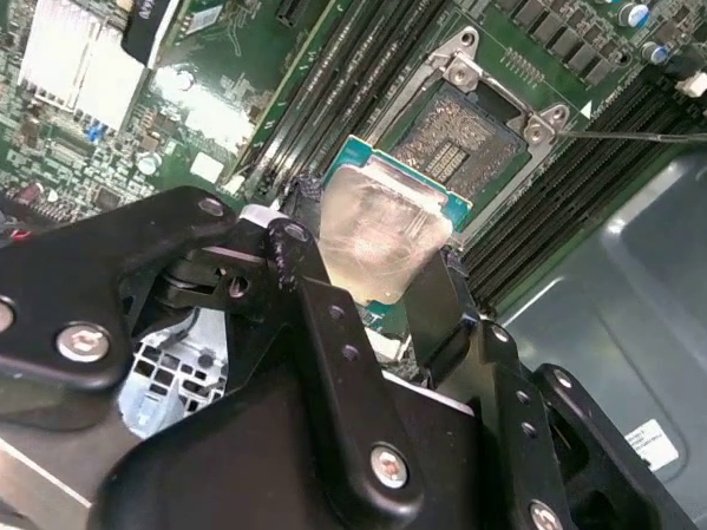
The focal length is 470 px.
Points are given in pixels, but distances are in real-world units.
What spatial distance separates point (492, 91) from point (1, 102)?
223mm

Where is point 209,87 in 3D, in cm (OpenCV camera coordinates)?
(-6.4, -7.9, 20.7)

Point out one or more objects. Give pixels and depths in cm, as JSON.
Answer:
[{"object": "cpu", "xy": [378, 236], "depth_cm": 14.6}]

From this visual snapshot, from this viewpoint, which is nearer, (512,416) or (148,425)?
(512,416)

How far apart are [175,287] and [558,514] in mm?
80

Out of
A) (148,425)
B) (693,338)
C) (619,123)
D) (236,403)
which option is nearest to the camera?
(236,403)

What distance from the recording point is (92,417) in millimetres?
59

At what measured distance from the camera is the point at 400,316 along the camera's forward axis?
0.927 ft

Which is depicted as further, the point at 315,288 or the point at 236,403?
the point at 315,288

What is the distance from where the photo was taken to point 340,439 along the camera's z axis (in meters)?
0.062

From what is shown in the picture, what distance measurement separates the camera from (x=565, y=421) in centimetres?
10.3

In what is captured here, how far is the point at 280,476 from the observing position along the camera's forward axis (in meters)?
0.060

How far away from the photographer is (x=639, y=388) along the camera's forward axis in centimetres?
19.1

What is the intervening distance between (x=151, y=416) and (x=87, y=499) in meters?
0.239

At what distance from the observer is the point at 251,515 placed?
0.054 metres

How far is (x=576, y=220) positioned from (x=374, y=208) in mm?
148

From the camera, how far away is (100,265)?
7.3 cm

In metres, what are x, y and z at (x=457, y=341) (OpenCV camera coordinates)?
(0.027, 0.020, 0.122)
